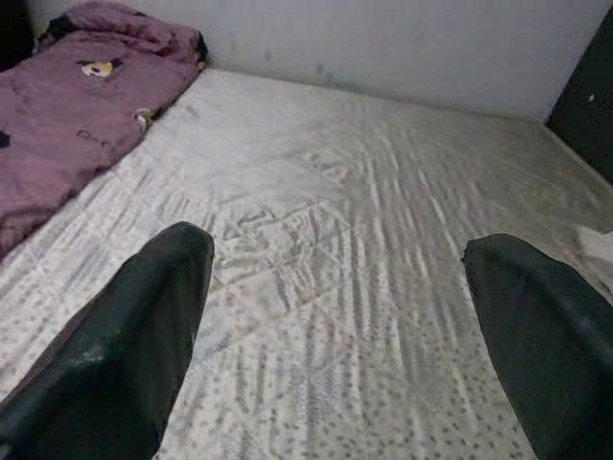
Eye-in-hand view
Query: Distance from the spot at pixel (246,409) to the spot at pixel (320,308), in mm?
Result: 188 mm
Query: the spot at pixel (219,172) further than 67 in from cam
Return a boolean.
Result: false
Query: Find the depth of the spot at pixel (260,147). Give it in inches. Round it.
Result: 38 in
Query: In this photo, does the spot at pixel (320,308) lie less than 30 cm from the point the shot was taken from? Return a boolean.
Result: false
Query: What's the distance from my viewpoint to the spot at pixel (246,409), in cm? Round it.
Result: 46 cm
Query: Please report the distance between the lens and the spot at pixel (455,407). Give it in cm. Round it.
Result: 50 cm
